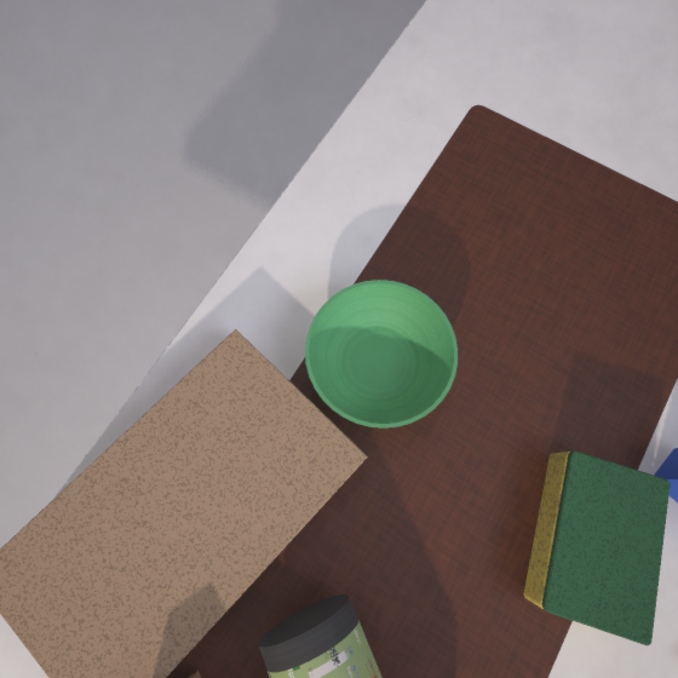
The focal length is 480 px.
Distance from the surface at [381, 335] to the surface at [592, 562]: 222 mm
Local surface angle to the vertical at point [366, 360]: 90°
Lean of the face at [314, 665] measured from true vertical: 89°
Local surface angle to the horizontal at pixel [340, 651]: 33°
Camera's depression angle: 74°
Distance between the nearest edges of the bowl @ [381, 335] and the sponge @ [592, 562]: 98 mm
